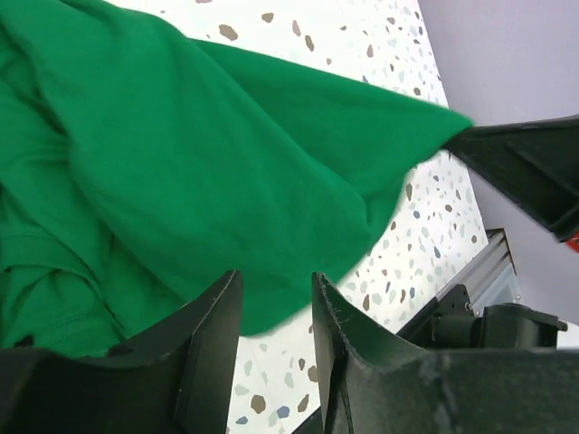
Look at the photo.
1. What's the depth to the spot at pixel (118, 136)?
8.5 in
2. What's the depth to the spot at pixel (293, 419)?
14.0 in
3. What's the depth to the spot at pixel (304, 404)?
14.4 in
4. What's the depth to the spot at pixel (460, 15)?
23.3 in
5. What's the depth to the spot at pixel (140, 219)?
8.7 in
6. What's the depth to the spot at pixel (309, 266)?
9.2 in
